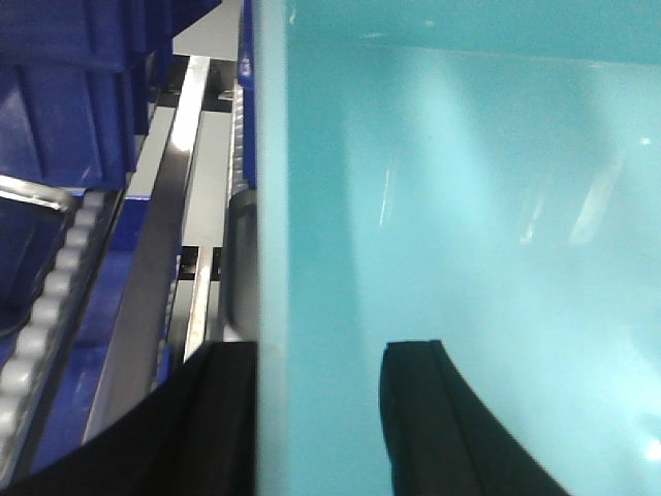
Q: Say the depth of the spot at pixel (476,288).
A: 20.5 centimeters, roughly.
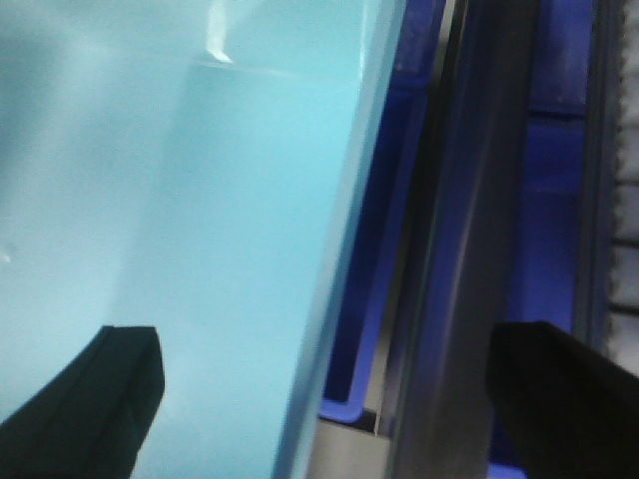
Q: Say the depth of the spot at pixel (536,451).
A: 8.9 centimeters, roughly.
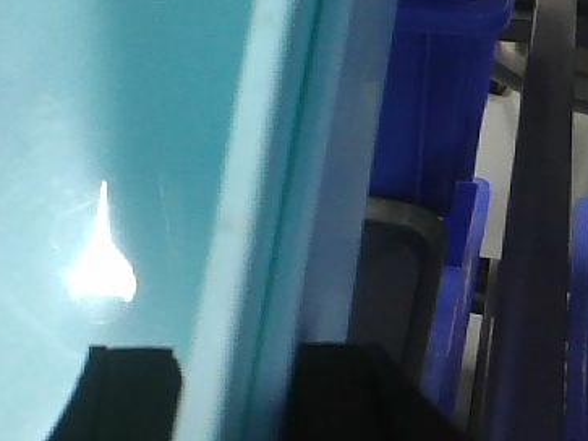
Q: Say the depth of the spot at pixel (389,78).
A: 47.5 centimeters, roughly.
